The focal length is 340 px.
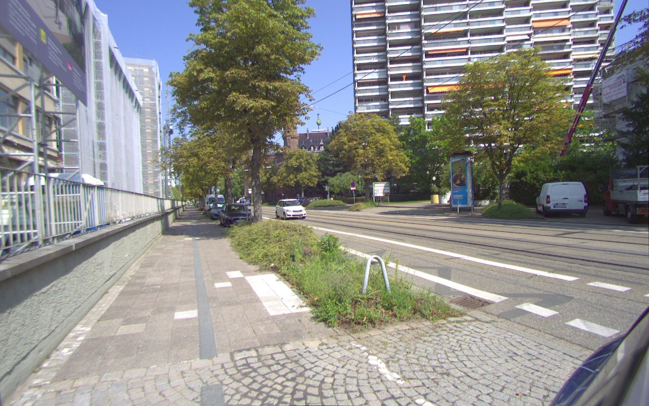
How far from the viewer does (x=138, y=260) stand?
8.08 meters

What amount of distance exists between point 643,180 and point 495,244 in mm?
11188

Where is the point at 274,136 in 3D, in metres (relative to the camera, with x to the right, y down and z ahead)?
(-1.89, -2.48, 13.77)

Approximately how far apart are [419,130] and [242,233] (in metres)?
41.8

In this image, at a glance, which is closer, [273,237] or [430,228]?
[273,237]

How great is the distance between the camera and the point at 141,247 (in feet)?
30.4

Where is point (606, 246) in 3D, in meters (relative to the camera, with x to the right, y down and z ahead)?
(6.85, 1.09, 8.02)

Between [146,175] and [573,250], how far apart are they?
70.8 meters

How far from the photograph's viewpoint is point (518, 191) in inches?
1008

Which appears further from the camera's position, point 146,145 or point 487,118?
point 146,145

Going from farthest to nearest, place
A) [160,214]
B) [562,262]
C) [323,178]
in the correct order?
[323,178] > [160,214] > [562,262]

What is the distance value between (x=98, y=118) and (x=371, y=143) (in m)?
28.5

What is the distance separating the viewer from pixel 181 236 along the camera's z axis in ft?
44.8

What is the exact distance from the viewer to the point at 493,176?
27.9 m

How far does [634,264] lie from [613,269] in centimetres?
62

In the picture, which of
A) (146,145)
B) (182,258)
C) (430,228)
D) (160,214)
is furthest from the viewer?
(146,145)

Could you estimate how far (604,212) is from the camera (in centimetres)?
1695

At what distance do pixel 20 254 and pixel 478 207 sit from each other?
1050 inches

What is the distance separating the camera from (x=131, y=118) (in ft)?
188

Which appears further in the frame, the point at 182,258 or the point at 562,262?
the point at 182,258

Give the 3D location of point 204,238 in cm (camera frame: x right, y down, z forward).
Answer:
(-441, 144, 1281)

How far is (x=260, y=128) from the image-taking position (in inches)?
509

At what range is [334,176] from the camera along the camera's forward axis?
182 feet
